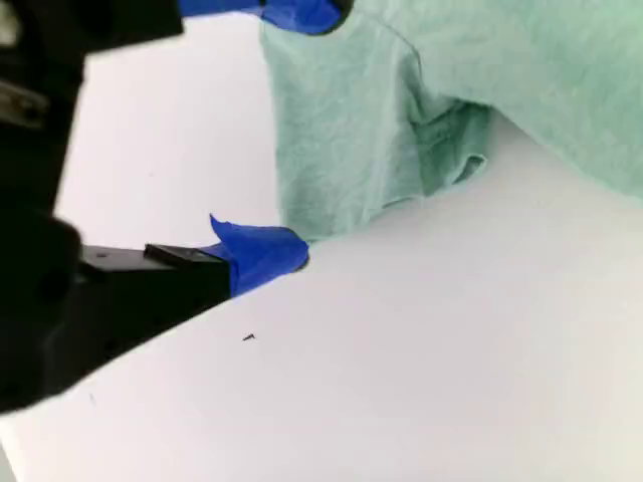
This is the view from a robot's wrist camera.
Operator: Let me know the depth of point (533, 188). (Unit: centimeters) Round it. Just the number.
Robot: 23
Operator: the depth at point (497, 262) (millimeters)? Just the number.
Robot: 235
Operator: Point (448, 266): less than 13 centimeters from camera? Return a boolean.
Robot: False
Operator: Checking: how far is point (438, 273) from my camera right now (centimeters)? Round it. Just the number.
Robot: 25
